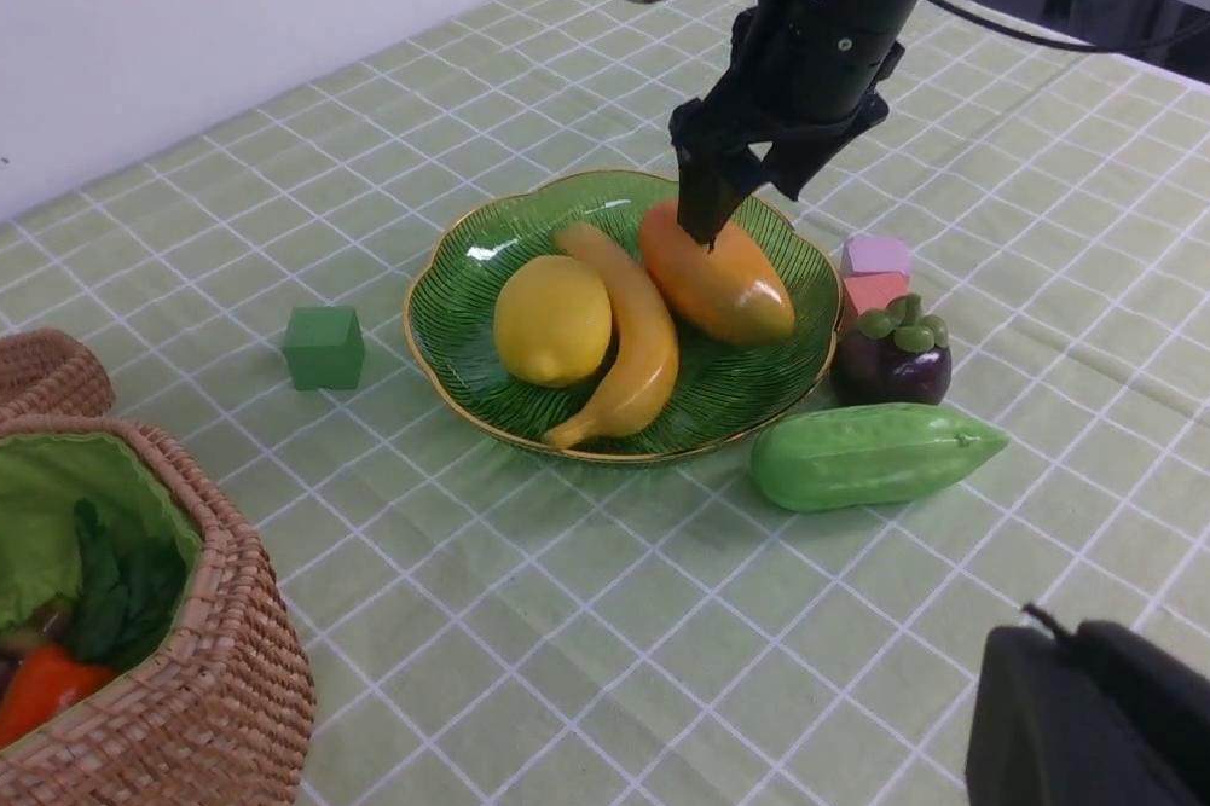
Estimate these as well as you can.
1. A scanner reads this picture one horizontal line at a time, beginning with the bottom line. Which of the green gourd at (x=874, y=453) or the lemon at (x=553, y=326) does it reach first?
The green gourd.
2. If a printed copy of the photo were rotated by 180 degrees twice, where would the eggplant at (x=891, y=369) be, right or left?
Right.
3. Which side of the lemon at (x=553, y=326), right or left as the camera sees it, would you poke so that it slides closer to the green gourd at (x=874, y=453)?
Left.
4. Swinging the camera right or left would put the wicker basket at (x=166, y=765) closer to the centre of view. Which is it?
Left.
